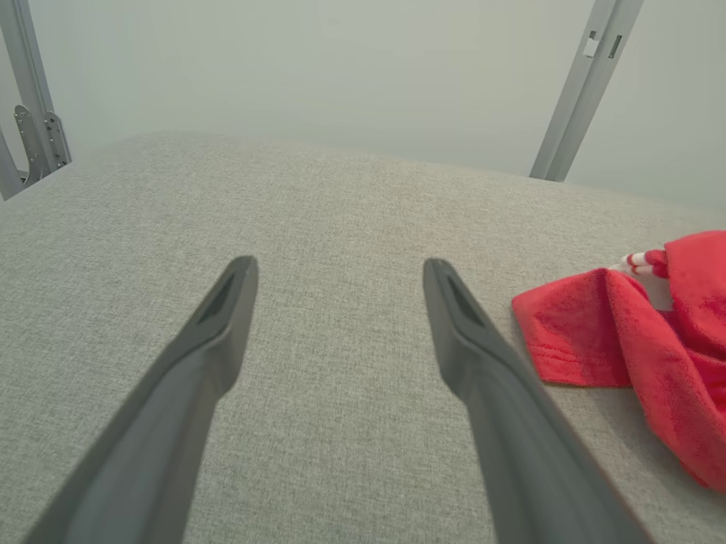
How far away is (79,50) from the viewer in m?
0.689

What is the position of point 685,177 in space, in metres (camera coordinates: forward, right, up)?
(0.775, 0.589, 0.173)

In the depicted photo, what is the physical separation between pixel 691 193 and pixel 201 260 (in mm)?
901

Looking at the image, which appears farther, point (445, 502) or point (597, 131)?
point (597, 131)

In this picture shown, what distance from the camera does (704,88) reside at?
68.4cm

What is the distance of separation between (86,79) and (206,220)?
671mm

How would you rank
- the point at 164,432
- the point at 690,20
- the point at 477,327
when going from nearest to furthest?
the point at 164,432 → the point at 477,327 → the point at 690,20

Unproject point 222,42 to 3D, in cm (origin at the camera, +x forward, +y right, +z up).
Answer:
(67.4, -24.4, 40.1)

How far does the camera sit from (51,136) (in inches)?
30.84

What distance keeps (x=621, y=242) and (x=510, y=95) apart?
443 millimetres

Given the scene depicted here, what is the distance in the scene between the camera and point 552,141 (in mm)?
750

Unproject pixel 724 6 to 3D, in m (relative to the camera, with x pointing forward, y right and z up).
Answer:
(0.613, 0.548, 0.402)

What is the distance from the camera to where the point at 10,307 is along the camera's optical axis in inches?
8.76

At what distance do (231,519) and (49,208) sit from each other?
28.9 centimetres

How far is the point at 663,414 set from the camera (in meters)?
0.206

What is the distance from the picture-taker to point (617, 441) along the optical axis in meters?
0.216

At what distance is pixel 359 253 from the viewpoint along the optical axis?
0.297 meters

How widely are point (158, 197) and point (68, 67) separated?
636 mm

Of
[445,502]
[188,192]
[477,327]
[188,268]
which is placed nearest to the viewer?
[477,327]

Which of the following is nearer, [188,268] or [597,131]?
[188,268]

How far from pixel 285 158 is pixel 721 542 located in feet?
1.354

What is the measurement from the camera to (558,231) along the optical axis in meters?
0.361

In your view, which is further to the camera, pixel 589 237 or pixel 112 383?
pixel 589 237
